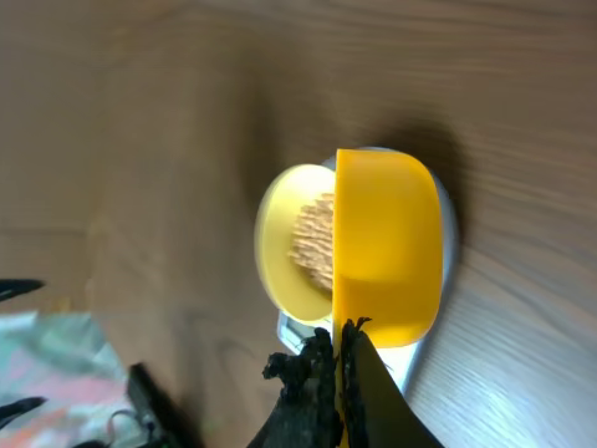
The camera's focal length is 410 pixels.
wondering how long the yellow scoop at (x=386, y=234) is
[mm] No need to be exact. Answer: 59
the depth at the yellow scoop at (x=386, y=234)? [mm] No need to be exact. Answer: 114
